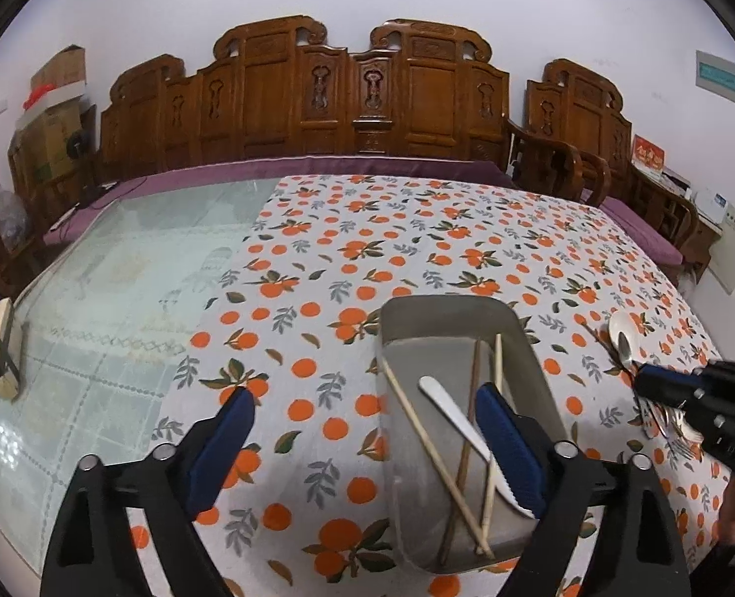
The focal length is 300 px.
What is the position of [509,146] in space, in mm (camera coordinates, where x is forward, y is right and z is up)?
(1077, 604, 649)

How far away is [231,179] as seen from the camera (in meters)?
0.95

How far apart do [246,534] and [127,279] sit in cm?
39.9

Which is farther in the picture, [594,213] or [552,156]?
[552,156]

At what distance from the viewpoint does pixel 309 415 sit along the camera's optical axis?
8.88 inches

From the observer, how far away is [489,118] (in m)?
1.07

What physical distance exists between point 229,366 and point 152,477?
214 millimetres

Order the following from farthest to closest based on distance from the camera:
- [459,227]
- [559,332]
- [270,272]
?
[459,227] → [270,272] → [559,332]

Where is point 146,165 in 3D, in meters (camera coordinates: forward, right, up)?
(1.131, -1.119, 0.687)

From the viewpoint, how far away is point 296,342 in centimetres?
28.1

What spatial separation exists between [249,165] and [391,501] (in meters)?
1.22

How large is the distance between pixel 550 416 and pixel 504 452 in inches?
5.22

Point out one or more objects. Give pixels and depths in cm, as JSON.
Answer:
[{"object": "knife", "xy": [458, 427], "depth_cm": 21.1}, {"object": "tray", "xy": [445, 316], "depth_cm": 26.9}]

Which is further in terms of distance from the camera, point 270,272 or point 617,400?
point 270,272

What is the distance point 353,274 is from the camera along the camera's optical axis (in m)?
0.36

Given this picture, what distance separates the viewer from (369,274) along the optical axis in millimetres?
363

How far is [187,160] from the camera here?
1.15 m

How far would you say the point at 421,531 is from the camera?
0.514 feet
